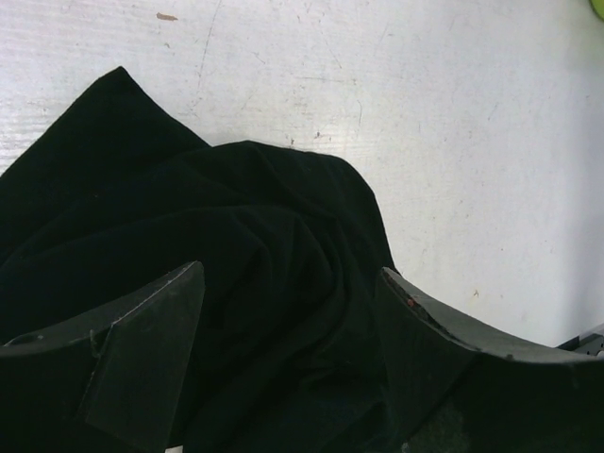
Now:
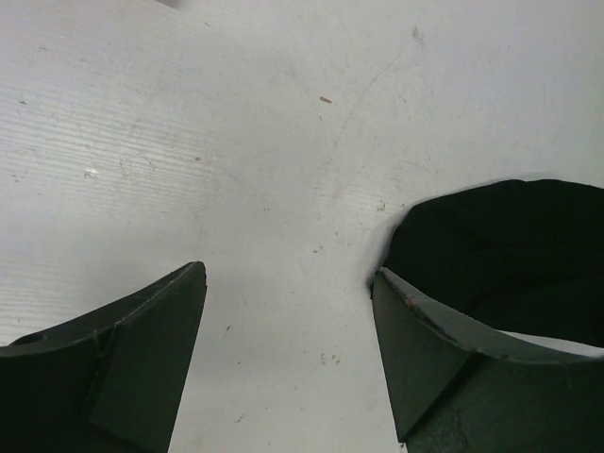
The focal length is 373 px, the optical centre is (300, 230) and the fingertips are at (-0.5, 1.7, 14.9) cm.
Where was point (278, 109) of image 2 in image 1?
[96, 44]
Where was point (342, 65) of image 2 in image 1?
out of view
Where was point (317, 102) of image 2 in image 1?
[155, 23]
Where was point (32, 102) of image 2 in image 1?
out of view
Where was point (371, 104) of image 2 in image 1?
[237, 9]
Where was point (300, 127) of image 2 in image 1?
[140, 64]
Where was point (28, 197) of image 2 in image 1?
out of view
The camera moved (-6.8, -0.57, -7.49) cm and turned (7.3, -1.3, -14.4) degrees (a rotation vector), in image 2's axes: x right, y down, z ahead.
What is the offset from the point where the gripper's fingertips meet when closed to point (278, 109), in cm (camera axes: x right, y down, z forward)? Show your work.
Same point in image 1: (96, 44)
Lens distortion: small
With the camera's turn undone = (96, 44) rotated by (-7.3, 1.3, 14.4) degrees = (162, 61)
Shift in x = 162 − 278 = -116 px
Pixels from centre = 162 − 300 = -138 px
Depth = (focal length × move right − pixels from centre × move ahead) ÷ shift = (373 × (-6.8) − (-138) × (-7.49)) ÷ (-116) = (-2536.4 − 1033.62) ÷ (-116) = -3570.02 ÷ (-116) = 30.8 cm
Right of the camera = (x − centre x) × depth ÷ focal length = (278 − 300) × 30.8 ÷ 373 = -1.8 cm
Down from the camera = (y − centre y) × depth ÷ focal length = (109 − 230) × 30.8 ÷ 373 = -10.0 cm
From the fingertips = (right, down, depth) − fingertips = (-1.8, -10.0, 30.8) − (-0.5, 1.7, 14.9) = (-1.3, -11.7, 15.9) cm
Is that point where the fingertips would close? no
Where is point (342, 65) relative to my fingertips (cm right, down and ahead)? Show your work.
Same point in image 1: out of view, so can't triangulate
Depth ≈ 32.6 cm
Right of the camera ≈ 3.7 cm
Down from the camera ≈ -14.6 cm
From the fingertips = (right, down, depth) − fingertips = (3.7, -14.6, 32.6) − (-0.5, 1.7, 14.9) = (4.2, -16.3, 17.7) cm
Is that point where the fingertips would close? no
